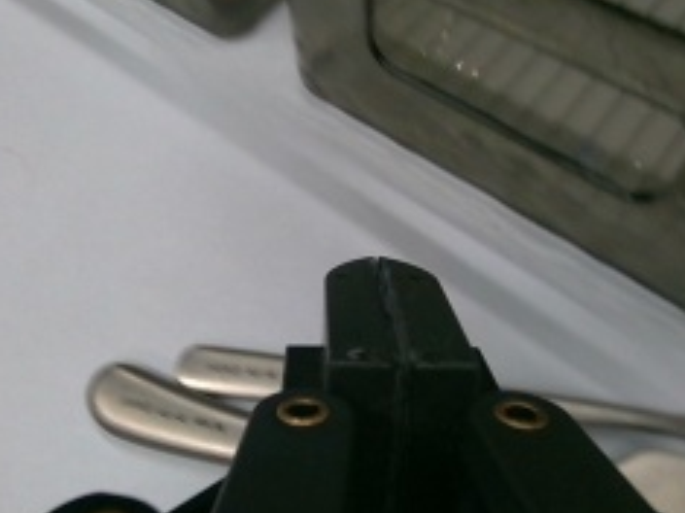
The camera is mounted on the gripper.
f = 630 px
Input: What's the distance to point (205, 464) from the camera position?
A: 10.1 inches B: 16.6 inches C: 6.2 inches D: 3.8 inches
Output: C
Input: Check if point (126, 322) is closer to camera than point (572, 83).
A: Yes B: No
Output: A
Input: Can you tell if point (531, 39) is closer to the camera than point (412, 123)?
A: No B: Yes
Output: B
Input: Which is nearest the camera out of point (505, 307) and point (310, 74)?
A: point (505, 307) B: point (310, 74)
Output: A
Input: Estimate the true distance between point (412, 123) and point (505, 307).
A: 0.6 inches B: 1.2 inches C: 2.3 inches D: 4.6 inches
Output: C
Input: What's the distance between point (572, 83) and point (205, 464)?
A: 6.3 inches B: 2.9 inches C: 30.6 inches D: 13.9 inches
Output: A
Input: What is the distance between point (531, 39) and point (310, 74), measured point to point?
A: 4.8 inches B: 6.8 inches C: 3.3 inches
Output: C
